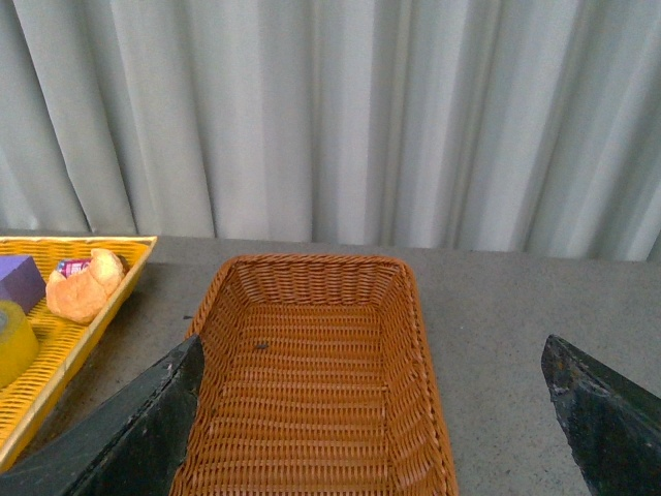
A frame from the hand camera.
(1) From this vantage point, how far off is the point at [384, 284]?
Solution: 541 mm.
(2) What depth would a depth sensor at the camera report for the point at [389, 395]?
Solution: 417 mm.
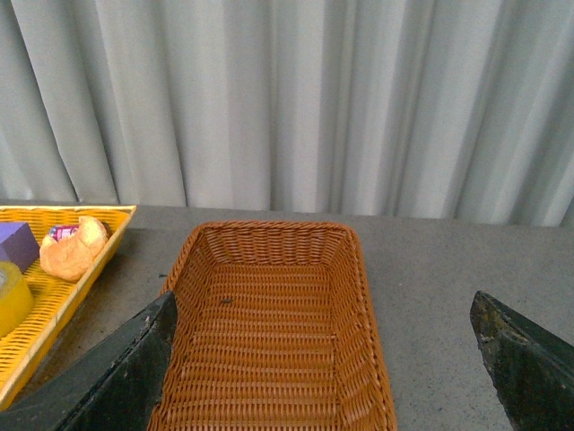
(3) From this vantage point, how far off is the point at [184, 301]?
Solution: 442 mm.
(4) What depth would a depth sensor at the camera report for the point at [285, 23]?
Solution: 565 mm.
